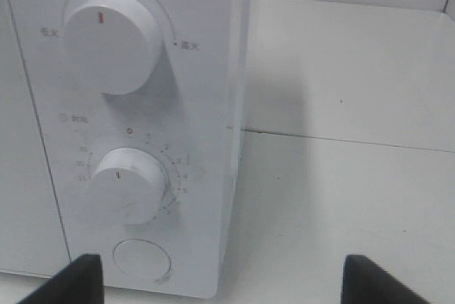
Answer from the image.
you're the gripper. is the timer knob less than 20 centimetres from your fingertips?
yes

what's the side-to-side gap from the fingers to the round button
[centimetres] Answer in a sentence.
To be in line with the round button, the fingertips should slide 4.7 centimetres to the left.

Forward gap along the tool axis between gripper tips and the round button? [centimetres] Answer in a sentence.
In the pointing direction, the distance still to close between the jaws and the round button is 12.4 centimetres.

